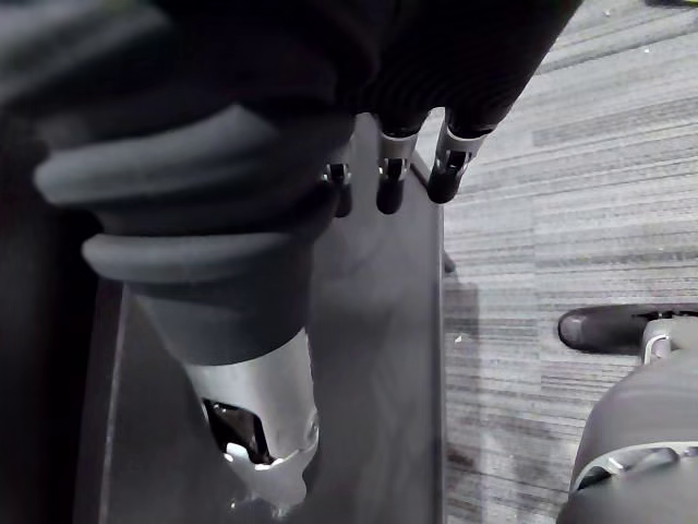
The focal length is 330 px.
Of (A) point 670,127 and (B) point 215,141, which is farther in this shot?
(A) point 670,127

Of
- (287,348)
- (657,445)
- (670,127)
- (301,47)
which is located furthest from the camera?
(670,127)

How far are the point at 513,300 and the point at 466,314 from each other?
8.2cm

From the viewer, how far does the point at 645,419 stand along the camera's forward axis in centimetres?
14.0

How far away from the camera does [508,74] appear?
0.071 metres

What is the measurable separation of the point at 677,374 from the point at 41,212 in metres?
0.251

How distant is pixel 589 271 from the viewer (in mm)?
523

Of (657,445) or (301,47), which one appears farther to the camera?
(657,445)

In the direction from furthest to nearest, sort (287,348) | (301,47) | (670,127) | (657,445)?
(670,127)
(657,445)
(287,348)
(301,47)

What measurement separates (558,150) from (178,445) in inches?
27.15

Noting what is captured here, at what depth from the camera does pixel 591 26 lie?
1.881ft

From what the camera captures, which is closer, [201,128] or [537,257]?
[201,128]

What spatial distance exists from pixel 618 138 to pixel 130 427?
2.364 feet

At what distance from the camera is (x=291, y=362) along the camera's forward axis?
7.1 cm

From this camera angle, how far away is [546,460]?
1.685 feet

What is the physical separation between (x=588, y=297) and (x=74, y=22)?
0.643m

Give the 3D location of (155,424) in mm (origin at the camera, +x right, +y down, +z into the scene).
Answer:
(-51, 42, 92)

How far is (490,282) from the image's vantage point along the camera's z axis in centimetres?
59.5

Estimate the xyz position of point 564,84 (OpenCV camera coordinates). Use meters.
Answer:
(0.398, -0.333, 0.582)

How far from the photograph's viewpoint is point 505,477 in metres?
0.538

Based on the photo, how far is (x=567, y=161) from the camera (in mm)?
562

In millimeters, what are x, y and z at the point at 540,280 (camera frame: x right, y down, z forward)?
(339, 11, 556)

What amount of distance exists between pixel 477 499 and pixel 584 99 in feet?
2.304
